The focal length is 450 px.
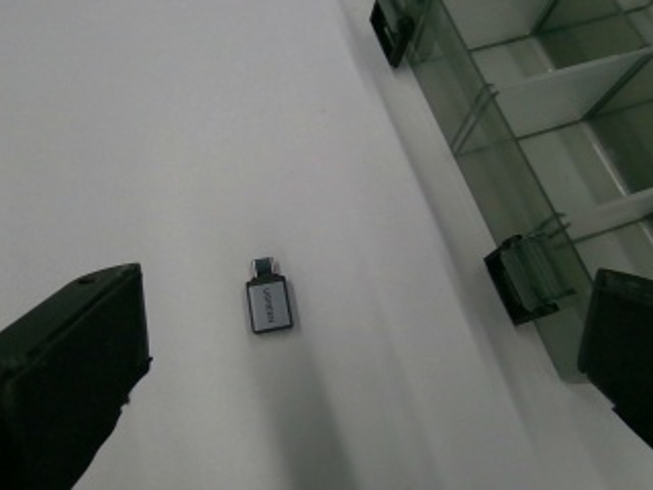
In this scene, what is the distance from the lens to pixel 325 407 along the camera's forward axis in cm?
15.2

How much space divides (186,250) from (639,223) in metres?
0.178

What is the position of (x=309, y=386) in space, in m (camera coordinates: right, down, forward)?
(-0.006, 0.049, 0.154)

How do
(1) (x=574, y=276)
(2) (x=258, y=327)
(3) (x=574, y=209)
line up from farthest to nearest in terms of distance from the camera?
(3) (x=574, y=209) → (2) (x=258, y=327) → (1) (x=574, y=276)

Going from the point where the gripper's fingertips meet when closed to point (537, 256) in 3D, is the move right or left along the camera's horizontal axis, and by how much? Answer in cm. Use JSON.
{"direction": "right", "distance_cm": 5.8}

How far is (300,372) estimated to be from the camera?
15.5cm

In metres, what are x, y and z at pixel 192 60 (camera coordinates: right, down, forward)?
(-0.060, -0.083, 0.197)

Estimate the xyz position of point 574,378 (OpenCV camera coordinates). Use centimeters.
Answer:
(8.4, 4.6, 15.2)

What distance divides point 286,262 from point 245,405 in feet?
0.172

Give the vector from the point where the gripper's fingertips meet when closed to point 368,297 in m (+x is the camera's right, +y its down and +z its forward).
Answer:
(0.009, 0.013, 0.052)

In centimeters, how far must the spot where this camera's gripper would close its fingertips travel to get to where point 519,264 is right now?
6.3

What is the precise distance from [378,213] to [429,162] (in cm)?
3.2

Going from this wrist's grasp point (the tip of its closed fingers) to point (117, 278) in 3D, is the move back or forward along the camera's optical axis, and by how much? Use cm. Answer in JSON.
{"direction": "back", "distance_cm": 3.4}

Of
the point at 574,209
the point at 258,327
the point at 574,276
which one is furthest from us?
the point at 574,209

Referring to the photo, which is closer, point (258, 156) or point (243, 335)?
point (243, 335)

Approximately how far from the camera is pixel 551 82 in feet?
0.499

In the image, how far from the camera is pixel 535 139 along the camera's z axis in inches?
7.43

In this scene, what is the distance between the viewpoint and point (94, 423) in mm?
70

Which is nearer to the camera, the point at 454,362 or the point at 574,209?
the point at 454,362

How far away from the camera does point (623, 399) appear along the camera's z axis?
0.080 meters

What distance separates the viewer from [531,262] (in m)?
0.139

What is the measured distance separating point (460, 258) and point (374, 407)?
64 mm

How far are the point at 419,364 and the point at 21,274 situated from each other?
0.150 meters

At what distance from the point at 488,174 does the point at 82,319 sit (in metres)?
0.136

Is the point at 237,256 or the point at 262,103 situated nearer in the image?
the point at 237,256

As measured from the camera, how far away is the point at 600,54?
0.175 m

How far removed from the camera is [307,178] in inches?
7.07
